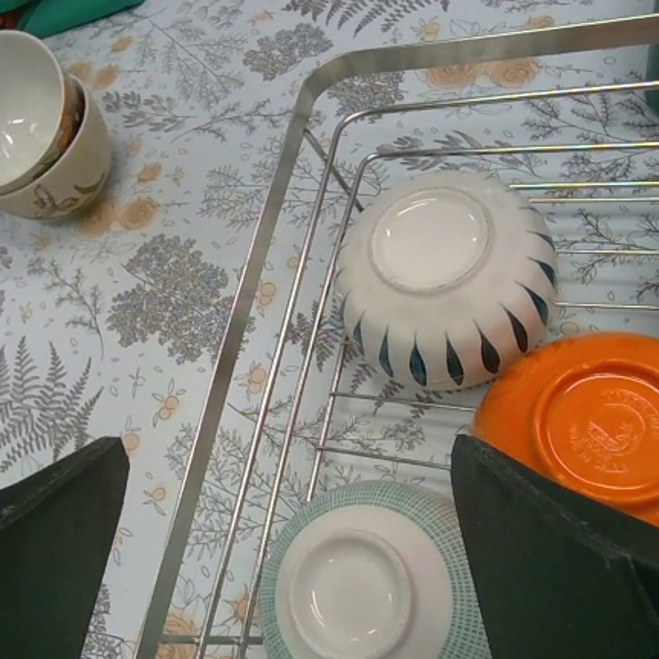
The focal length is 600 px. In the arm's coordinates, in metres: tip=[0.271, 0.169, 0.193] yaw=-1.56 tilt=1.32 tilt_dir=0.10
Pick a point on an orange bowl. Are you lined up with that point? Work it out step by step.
Orange bowl: pixel (620, 416)
Going straight down, the gripper lands at: (381, 525)
Offset right in the picture: about 0.090 m
Offset up in the picture: about 0.031 m
Picture right, in the arm's axes = (cos(yaw), sin(yaw)) = (cos(-1.56), sin(-1.56)) = (0.011, -1.000)
Picture up, in the arm's axes = (-sin(yaw), cos(yaw)) = (1.000, 0.011)
Move = offset right * picture right + offset up * picture up = 0.090 * (0.011, -1.000) + 0.031 * (1.000, 0.011) = (0.032, -0.090) m
Target = tip + move = (0.271, 0.169) + (0.032, -0.090) = (0.303, 0.079) m
Distance to move = sqrt(0.032^2 + (-0.090)^2) = 0.096 m
Lined up (within 0.02 m)? 0.096 >= 0.02, so no
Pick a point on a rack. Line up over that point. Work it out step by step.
Rack: pixel (317, 451)
Going straight down, the gripper lands at: (381, 525)
Offset right in the picture: about -0.044 m
Offset up in the picture: about 0.050 m
Picture right, in the arm's axes = (cos(yaw), sin(yaw)) = (cos(-1.56), sin(-1.56)) = (0.011, -1.000)
Picture up, in the arm's axes = (-sin(yaw), cos(yaw)) = (1.000, 0.011)
Move = offset right * picture right + offset up * picture up = -0.044 * (0.011, -1.000) + 0.050 * (1.000, 0.011) = (0.050, 0.045) m
Target = tip + move = (0.271, 0.169) + (0.050, 0.045) = (0.321, 0.214) m
Distance to move = sqrt(0.050^2 + 0.045^2) = 0.067 m
Lined up before moving (within 0.02 m)? 0.067 >= 0.02, so no
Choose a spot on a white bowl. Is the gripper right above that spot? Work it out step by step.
White bowl: pixel (447, 266)
Going straight down, the gripper lands at: (381, 525)
Offset right in the picture: about 0.037 m
Offset up in the picture: about 0.108 m
Picture right, in the arm's axes = (cos(yaw), sin(yaw)) = (cos(-1.56), sin(-1.56)) = (0.011, -1.000)
Picture up, in the arm's axes = (-sin(yaw), cos(yaw)) = (1.000, 0.011)
Move = offset right * picture right + offset up * picture up = 0.037 * (0.011, -1.000) + 0.108 * (1.000, 0.011) = (0.108, -0.036) m
Target = tip + move = (0.271, 0.169) + (0.108, -0.036) = (0.379, 0.133) m
Distance to move = sqrt(0.108^2 + (-0.036)^2) = 0.114 m
Lined up (within 0.02 m)? 0.114 >= 0.02, so no
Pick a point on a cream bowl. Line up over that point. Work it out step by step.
Cream bowl: pixel (72, 182)
Going straight down, the gripper lands at: (381, 525)
Offset right in the picture: about -0.215 m
Offset up in the picture: about 0.260 m
Picture right, in the arm's axes = (cos(yaw), sin(yaw)) = (cos(-1.56), sin(-1.56)) = (0.011, -1.000)
Picture up, in the arm's axes = (-sin(yaw), cos(yaw)) = (1.000, 0.011)
Move = offset right * picture right + offset up * picture up = -0.215 * (0.011, -1.000) + 0.260 * (1.000, 0.011) = (0.258, 0.218) m
Target = tip + move = (0.271, 0.169) + (0.258, 0.218) = (0.529, 0.387) m
Distance to move = sqrt(0.258^2 + 0.218^2) = 0.338 m
Lined up before moving (within 0.02 m)? 0.338 >= 0.02, so no
